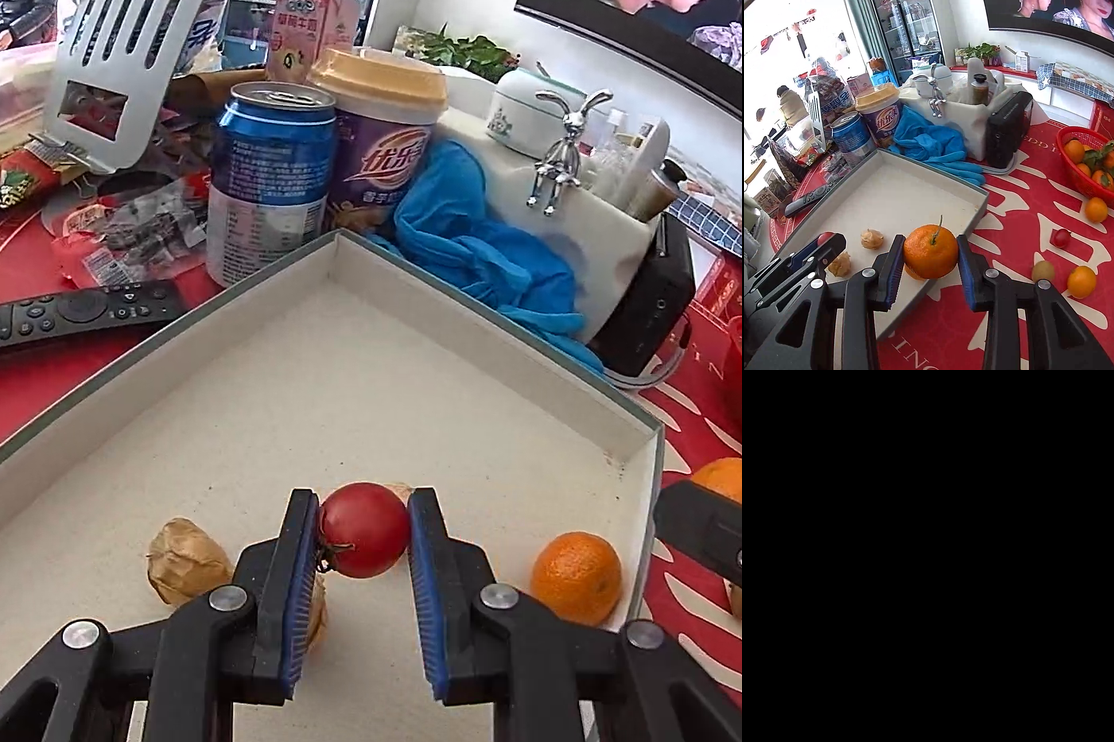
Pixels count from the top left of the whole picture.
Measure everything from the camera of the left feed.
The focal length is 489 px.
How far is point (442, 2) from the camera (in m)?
1.510
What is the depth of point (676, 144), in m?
1.335
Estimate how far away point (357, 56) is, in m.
0.232
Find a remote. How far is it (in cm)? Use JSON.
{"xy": [43, 321], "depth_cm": 19.4}
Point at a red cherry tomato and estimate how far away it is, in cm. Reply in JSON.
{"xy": [365, 530], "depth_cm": 10.6}
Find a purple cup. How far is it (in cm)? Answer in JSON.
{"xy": [381, 142], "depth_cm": 23.8}
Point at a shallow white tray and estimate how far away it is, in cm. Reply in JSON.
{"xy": [293, 381], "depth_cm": 22.1}
